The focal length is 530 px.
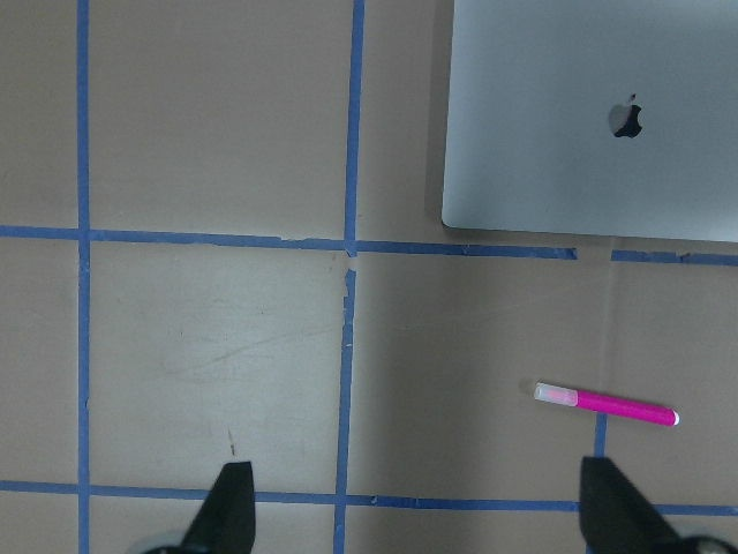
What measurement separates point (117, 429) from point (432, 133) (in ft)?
1.312

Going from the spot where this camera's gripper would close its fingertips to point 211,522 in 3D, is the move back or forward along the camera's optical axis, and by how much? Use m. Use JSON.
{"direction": "back", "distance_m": 0.046}

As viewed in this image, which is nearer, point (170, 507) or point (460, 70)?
point (460, 70)

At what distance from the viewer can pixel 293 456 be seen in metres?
0.503

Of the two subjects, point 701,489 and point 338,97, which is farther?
point 701,489

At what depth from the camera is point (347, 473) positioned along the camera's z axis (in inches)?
19.88

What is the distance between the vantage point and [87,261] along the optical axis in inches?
19.13

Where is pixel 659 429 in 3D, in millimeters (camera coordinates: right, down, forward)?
(271, 142, 504)

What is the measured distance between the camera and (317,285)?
0.490 metres

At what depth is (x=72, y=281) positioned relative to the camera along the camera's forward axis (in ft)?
1.599

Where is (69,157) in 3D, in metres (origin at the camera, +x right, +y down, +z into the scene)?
(-0.270, -0.109, 0.478)

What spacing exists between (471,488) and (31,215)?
0.477 metres

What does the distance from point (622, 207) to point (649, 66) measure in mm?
123

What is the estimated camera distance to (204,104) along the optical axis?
1.557ft

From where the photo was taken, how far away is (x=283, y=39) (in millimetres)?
470

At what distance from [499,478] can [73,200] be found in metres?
0.469

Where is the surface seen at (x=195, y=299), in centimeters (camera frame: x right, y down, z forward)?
(-16.2, 1.9, 49.0)

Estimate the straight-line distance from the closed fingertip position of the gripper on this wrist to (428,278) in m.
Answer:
0.337

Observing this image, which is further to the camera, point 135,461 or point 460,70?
point 135,461

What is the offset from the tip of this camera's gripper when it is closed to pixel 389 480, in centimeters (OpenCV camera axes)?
(0.4, 13.3, 34.5)

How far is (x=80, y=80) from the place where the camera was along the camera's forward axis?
1.548 ft

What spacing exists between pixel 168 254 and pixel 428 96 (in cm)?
27.3

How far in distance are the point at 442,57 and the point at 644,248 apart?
0.252 m

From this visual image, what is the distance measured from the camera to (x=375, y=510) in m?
0.508

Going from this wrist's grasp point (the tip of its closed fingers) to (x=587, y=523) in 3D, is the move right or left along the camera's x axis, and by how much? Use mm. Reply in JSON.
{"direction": "right", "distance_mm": 44}
